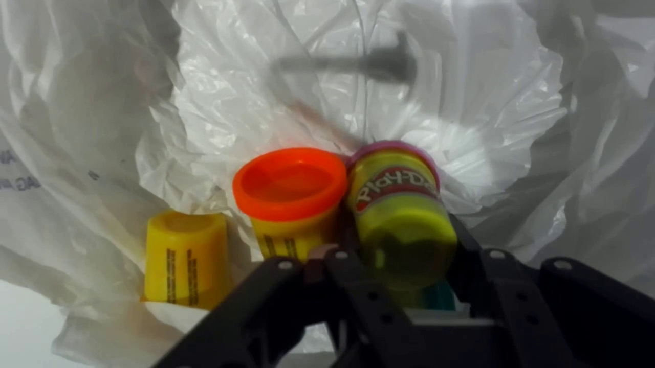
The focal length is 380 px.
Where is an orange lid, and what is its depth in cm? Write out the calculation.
Pixel: (290, 194)
Edge pixels: (234, 196), (345, 173)
Apparent span = sqrt((345 - 234)^2 + (196 - 173)^2) = 113 px
True span ≈ 4.9 cm
Depth = focal length * true span / apparent span = 380 * 4.9 / 113 = 16.5 cm
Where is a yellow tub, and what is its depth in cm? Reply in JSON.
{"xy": [186, 257], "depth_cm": 17.9}
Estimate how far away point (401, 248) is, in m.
0.143
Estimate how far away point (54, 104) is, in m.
0.145
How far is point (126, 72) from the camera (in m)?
0.170
